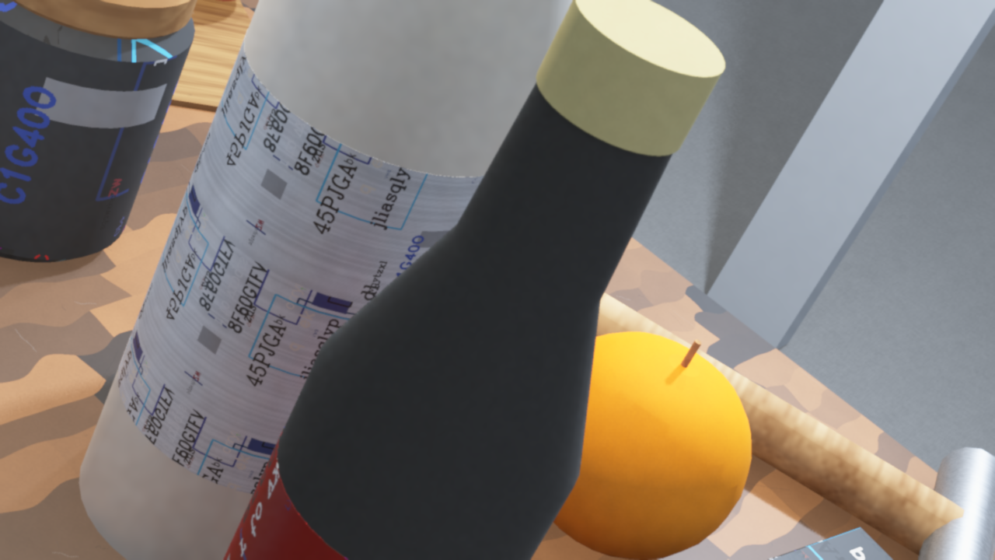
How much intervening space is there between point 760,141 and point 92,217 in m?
2.20

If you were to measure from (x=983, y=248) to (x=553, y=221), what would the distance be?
2521mm

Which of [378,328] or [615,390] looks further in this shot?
[615,390]

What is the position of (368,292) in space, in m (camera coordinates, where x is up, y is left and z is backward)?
(-0.003, 0.032, -0.407)

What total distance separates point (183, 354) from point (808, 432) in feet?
0.95

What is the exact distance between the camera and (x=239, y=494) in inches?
17.31

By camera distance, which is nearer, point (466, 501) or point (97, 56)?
point (466, 501)

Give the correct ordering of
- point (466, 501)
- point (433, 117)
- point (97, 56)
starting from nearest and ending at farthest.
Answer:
point (466, 501) → point (433, 117) → point (97, 56)

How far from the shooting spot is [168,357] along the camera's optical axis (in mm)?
429

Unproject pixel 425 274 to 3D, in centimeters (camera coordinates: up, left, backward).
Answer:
(0.1, 1.4, -31.3)

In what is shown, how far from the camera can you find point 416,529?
314 mm

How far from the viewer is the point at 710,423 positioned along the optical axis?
1.697 ft

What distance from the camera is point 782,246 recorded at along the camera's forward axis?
2031mm

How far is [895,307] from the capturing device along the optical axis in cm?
234.9

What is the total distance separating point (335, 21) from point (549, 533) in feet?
0.77

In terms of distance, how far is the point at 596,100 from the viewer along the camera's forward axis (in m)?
0.28

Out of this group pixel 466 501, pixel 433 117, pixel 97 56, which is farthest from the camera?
pixel 97 56

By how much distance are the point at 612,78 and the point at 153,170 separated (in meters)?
0.38

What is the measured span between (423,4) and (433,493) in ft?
0.39

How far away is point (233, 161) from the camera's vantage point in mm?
402

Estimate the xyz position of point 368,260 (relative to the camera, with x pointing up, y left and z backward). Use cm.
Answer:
(0.5, 3.2, -40.1)

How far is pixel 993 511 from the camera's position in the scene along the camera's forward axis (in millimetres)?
636
